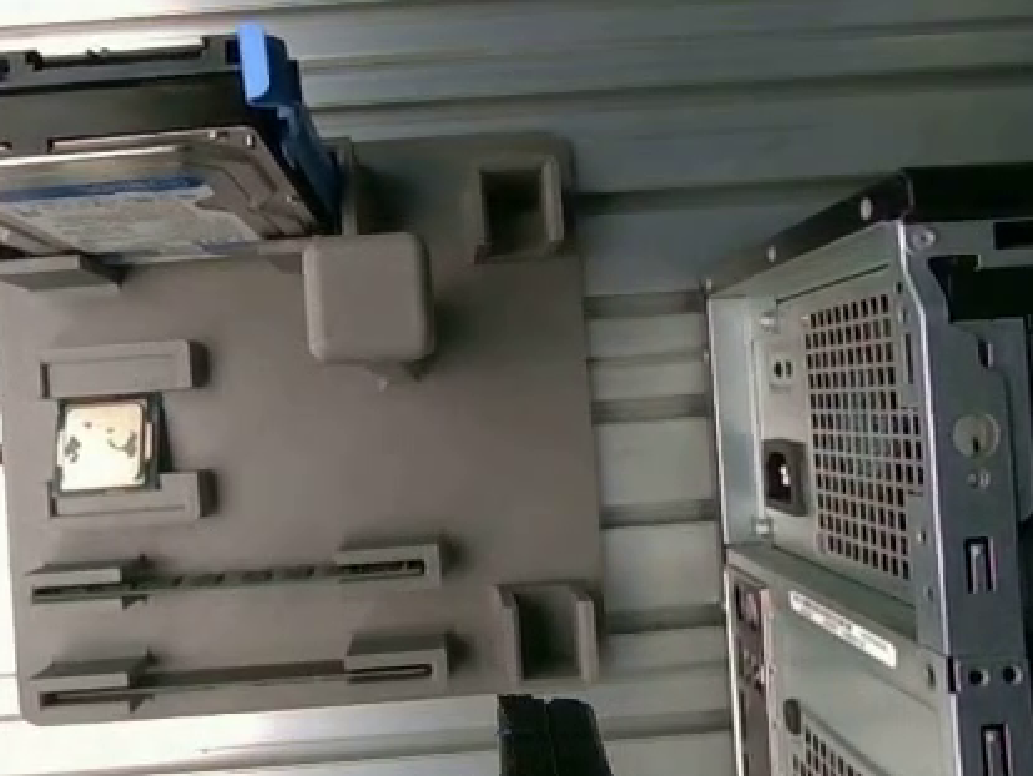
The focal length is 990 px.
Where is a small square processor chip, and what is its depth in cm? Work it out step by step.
Pixel: (106, 452)
Endpoints: (58, 446), (155, 446)
Apparent size = 155 - 58 = 97 px
Actual size ≈ 3.5 cm
Distance = focal length * actual size / apparent size = 990 * 3.5 / 97 = 35.7 cm
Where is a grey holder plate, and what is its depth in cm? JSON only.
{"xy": [427, 480], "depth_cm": 36.5}
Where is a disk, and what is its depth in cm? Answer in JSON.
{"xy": [113, 193], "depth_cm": 26.1}
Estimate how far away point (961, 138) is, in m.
0.38
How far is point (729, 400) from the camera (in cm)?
36.5
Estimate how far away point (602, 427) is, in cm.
37.4
